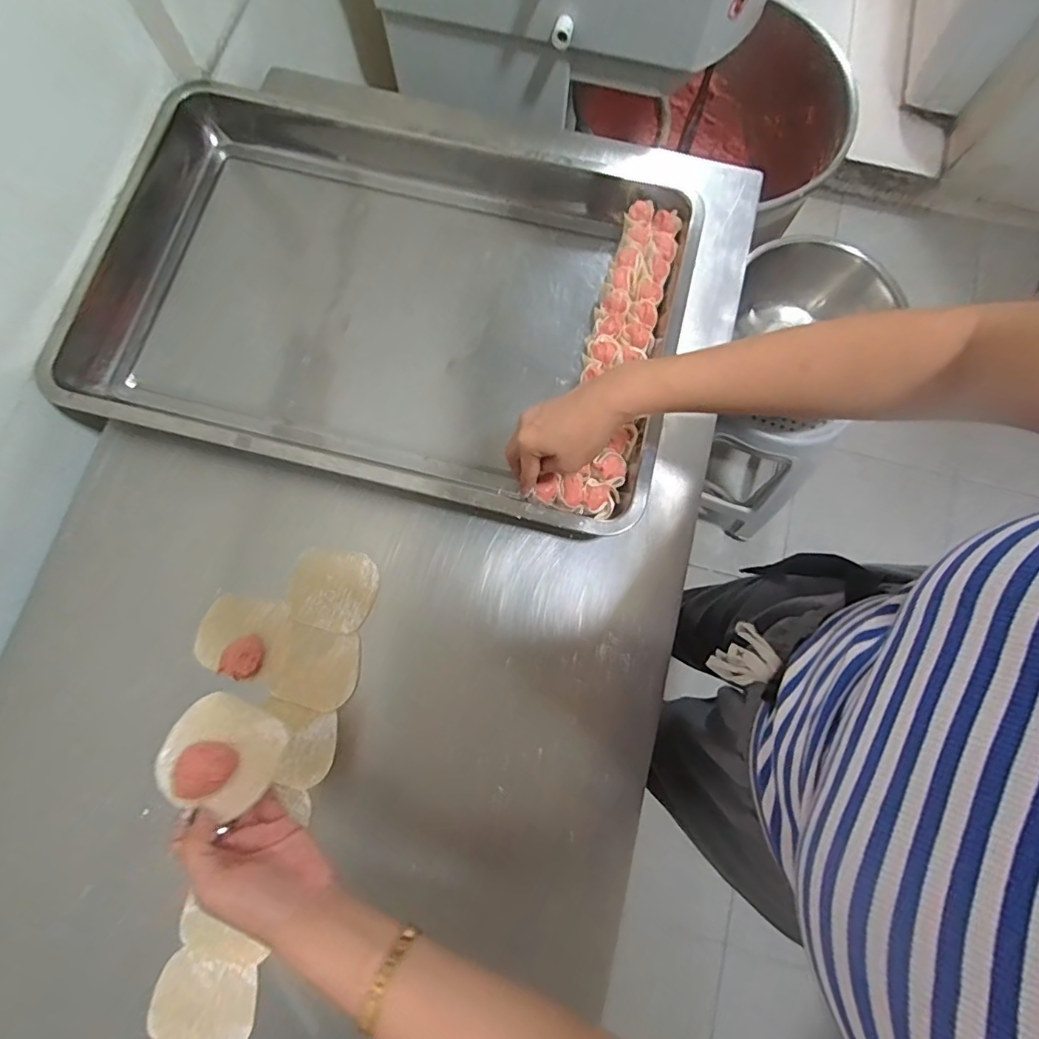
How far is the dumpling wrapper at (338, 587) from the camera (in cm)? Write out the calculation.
Edge pixels: (287, 592), (377, 592)
Physical span ≈ 8.6 cm
Apparent span = 377 − 287 = 90 px
Focal length ≈ 530 px
Distance from the camera = focal length × physical span ÷ apparent span = 530 × 8.6 ÷ 90 = 50.6 cm
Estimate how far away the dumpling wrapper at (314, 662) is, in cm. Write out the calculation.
Edge pixels: (267, 663), (361, 663)
Physical span ≈ 8.7 cm
Apparent span = 361 − 267 = 94 px
Distance from the camera = focal length × physical span ÷ apparent span = 530 × 8.7 ÷ 94 = 49.1 cm
